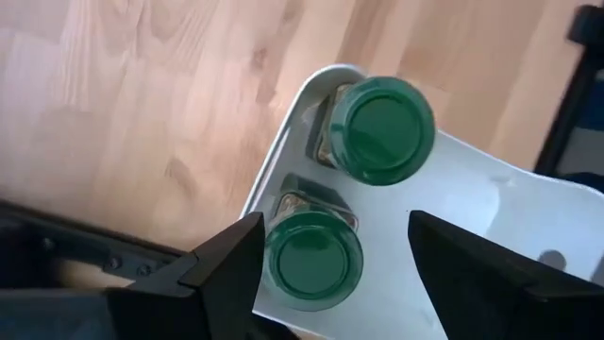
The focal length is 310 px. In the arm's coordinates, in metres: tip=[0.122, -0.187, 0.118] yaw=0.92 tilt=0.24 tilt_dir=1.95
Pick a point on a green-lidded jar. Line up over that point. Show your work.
Green-lidded jar: at (313, 258)
Where the gripper would land: (323, 212)
Offset right in the picture ≈ -0.004 m
Offset up in the picture ≈ -0.018 m
Picture right, in the arm's axes = (cos(yaw), sin(yaw)) = (cos(0.92), sin(0.92)) = (0.606, 0.796)
Picture up, in the arm's axes = (-sin(yaw), cos(yaw)) = (-0.796, 0.606)
Move = offset right · picture right + offset up · picture up = -0.004 · (0.606, 0.796) + (-0.018) · (-0.796, 0.606) = (0.012, -0.014) m
Goal = tip + move = (0.122, -0.187) + (0.012, -0.014) = (0.134, -0.201) m
Distance to move = √(0.012² + (-0.014)²) = 0.018 m
Already lined up (within 0.02 m)? 0.018 < 0.02, so yes
